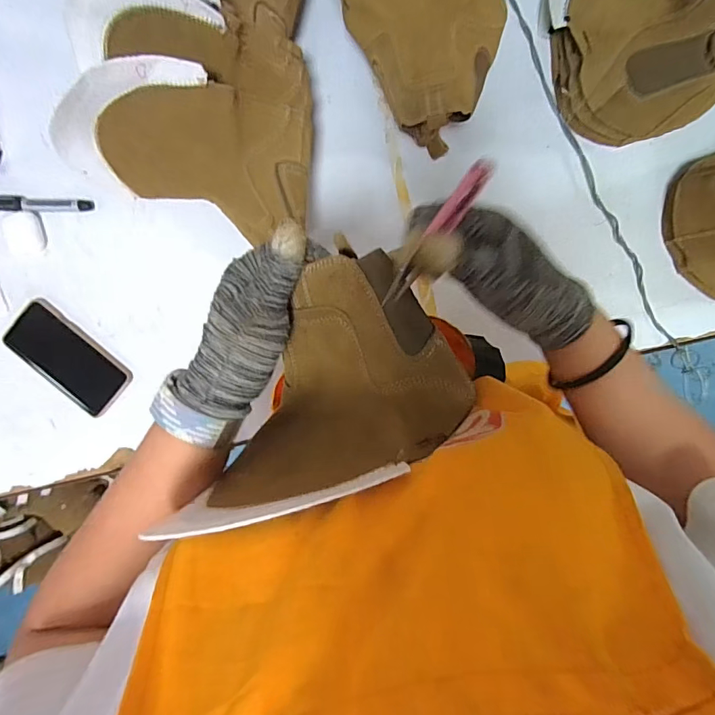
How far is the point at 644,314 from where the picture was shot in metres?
0.57

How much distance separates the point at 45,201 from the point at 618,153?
74.6 centimetres

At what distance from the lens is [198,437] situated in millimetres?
308

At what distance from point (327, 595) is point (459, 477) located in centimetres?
8.5

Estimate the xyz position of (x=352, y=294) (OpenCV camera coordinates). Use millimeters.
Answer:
(-2, -43, 306)

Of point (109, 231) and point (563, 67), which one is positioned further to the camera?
point (109, 231)

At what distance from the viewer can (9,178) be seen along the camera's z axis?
625 mm

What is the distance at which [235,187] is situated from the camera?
51.0 centimetres

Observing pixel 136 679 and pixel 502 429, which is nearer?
pixel 136 679

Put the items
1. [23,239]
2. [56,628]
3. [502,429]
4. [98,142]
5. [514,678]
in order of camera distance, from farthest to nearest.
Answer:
[23,239] → [98,142] → [56,628] → [502,429] → [514,678]

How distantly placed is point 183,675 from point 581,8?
2.279 feet

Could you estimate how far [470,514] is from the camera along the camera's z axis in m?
0.21

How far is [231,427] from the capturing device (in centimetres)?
32.2

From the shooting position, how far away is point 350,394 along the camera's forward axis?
1.067ft

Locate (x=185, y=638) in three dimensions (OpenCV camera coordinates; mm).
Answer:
(-73, 121, 202)

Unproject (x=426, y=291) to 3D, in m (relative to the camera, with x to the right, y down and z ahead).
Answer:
(0.093, -0.088, 0.585)

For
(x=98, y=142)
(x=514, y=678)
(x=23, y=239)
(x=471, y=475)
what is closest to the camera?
(x=514, y=678)

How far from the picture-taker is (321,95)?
1.896 feet

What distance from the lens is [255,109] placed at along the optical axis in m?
0.47

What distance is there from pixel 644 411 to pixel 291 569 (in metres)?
0.25

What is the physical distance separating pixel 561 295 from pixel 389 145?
36.9 centimetres

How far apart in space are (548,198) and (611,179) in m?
0.08

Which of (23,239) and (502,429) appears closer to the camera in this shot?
(502,429)
